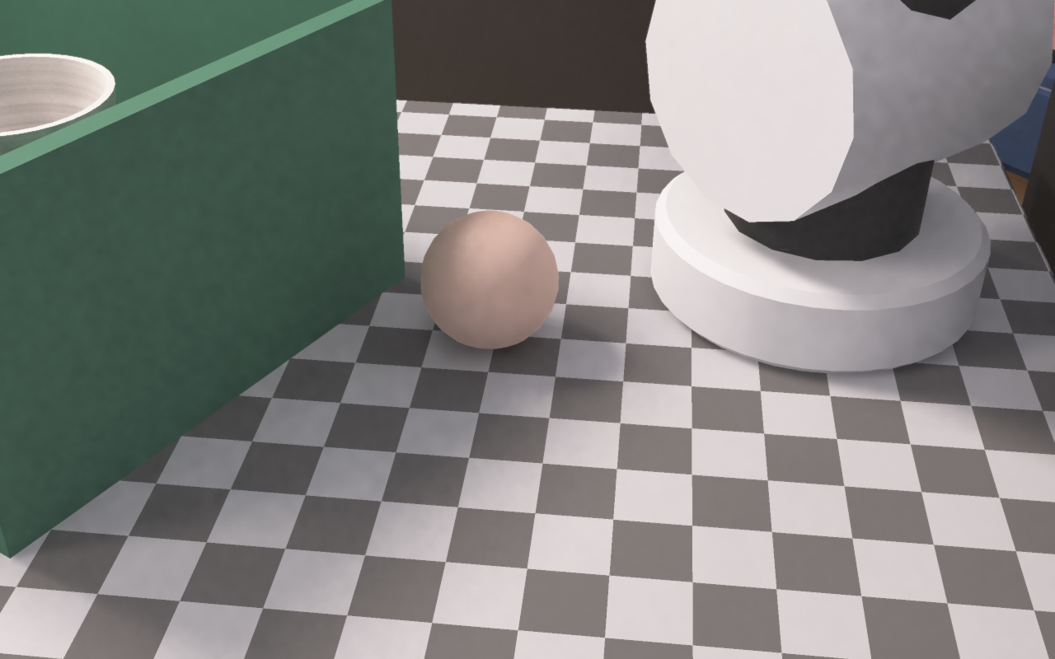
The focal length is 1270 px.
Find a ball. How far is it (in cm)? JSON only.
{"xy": [489, 279], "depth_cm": 45.4}
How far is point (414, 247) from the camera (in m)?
0.55
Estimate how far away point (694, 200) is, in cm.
51.6
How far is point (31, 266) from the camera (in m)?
0.36
